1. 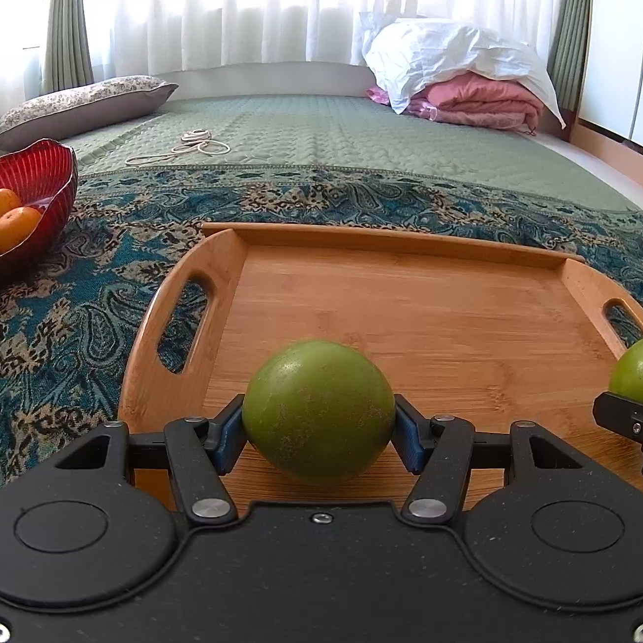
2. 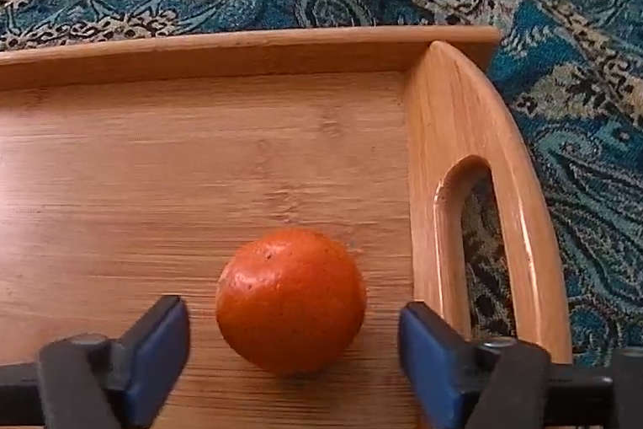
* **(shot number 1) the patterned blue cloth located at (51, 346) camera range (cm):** 20.8
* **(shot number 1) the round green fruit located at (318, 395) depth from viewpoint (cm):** 11.4
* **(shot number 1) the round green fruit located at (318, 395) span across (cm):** 5.1
